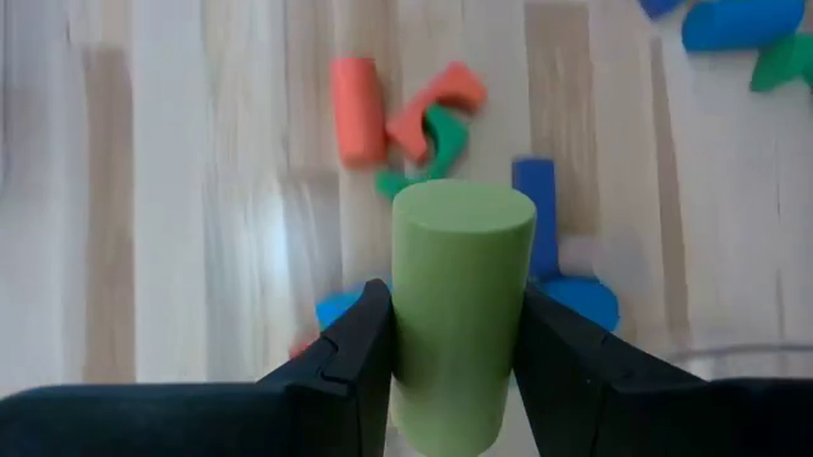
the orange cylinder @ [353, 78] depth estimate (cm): 25
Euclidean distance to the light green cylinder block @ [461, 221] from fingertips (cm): 4
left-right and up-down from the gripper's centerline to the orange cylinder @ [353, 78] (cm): 4 left / 6 up
